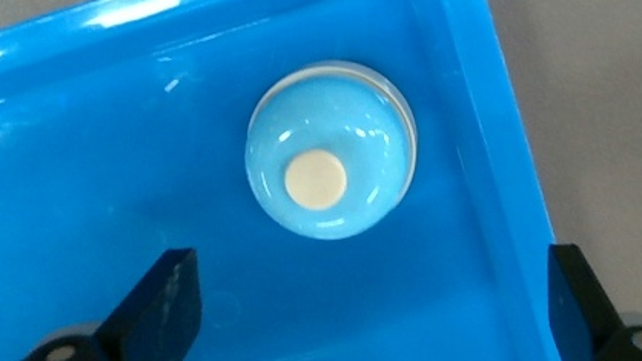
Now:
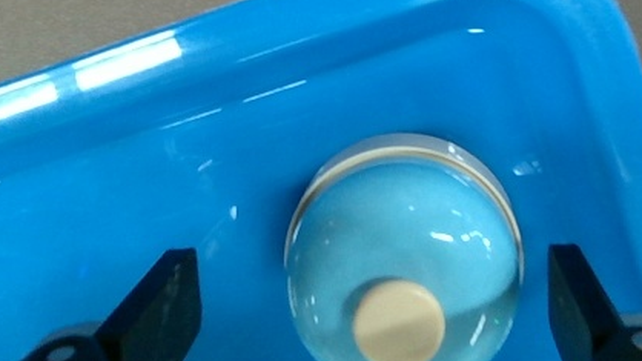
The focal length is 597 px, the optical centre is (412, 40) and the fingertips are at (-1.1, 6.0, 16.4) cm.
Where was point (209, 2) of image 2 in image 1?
out of view
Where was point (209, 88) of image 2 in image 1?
[194, 22]
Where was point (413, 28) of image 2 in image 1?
out of view
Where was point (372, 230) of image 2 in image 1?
[304, 120]
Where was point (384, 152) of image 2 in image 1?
[318, 71]
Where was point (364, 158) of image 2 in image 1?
[304, 75]
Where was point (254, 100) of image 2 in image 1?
[227, 33]
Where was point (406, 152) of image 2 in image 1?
[334, 71]
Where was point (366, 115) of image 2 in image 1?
[310, 47]
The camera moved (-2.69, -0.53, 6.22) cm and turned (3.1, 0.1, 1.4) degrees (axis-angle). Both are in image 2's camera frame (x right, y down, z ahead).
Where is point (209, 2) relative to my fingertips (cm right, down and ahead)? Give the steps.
In image 1: out of view, so can't triangulate
Depth ≈ 16.6 cm
Right of the camera = (x - centre x) * depth / focal length = (209 - 412) * 16.6 / 597 = -5.6 cm
Down from the camera = (y - centre y) * depth / focal length = (2 - 40) * 16.6 / 597 = -1.1 cm
Offset = (right, down, depth) - fingertips = (-5.6, -1.1, 16.6) - (-1.1, 6.0, 16.4) = (-4.5, -7.1, 0.2) cm
Between the fingers? no
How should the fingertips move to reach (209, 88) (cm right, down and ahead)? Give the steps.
In image 1: (194, 22)
Lens distortion: small
Corrected for the turn = (194, 22) rotated by (-3.1, -0.1, -1.4) degrees = (193, 60)
Disparity in y = 60 - 88 = -28 px
Pixels from centre = 60 - 40 = 20 px
Depth = (focal length * move down - pixels from centre * move ahead) / disparity = (597 * (-0.53) - 20 * 6.22) / (-28) = (-316.41 - 124.4) / (-28) = -440.81 / (-28) = 15.7 cm
Right of the camera = (x - centre x) * depth / focal length = (209 - 412) * 15.7 / 597 = -5.3 cm
Down from the camera = (y - centre y) * depth / focal length = (88 - 40) * 15.7 / 597 = 1.3 cm
Offset = (right, down, depth) - fingertips = (-5.3, 1.3, 15.7) - (-1.1, 6.0, 16.4) = (-4.2, -4.7, -0.7) cm
Between the fingers? no
